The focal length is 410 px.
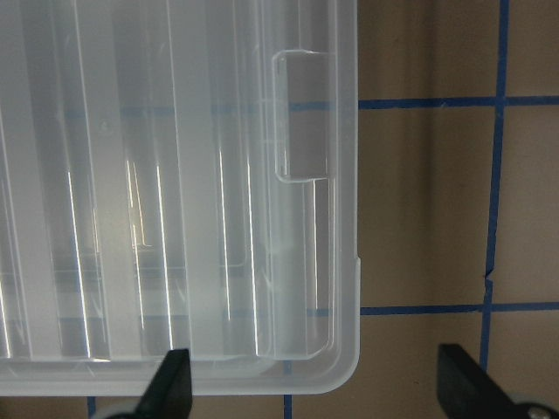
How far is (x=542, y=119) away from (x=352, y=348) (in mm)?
346

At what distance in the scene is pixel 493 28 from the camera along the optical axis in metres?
0.431

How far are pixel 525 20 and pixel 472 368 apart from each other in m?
0.442

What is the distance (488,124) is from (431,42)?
0.110m

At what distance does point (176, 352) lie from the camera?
0.141 meters

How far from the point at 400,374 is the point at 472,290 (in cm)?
13.4

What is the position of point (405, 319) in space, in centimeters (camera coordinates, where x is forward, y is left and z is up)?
(48.6, -14.9, -13.2)

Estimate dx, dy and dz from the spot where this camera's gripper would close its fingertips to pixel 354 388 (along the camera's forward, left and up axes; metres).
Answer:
(0.341, -0.078, -0.164)

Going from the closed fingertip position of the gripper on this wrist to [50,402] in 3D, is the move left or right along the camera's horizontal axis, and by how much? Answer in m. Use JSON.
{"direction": "left", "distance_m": 0.297}

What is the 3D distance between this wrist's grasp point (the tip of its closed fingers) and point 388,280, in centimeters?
33.8

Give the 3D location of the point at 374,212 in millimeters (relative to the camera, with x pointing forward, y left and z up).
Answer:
(463, -106, -3)

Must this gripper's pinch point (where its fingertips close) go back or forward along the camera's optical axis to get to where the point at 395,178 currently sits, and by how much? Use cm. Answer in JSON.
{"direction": "forward", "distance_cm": 29.7}

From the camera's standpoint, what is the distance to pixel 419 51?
43.4 cm

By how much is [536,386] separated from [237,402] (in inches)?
14.71

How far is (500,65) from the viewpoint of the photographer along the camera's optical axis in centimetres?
43.7

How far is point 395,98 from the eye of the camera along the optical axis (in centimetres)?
44.2

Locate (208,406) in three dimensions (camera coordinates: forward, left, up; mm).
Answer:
(505, 91, -245)

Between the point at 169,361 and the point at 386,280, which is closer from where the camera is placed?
the point at 169,361

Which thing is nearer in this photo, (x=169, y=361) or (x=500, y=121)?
(x=169, y=361)

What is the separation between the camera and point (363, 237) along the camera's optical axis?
46.8 centimetres

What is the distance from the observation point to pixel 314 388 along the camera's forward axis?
0.304 meters

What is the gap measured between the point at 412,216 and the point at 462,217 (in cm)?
5.7

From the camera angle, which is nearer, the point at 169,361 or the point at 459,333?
the point at 169,361

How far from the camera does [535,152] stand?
0.453m

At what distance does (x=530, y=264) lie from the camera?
0.475 metres
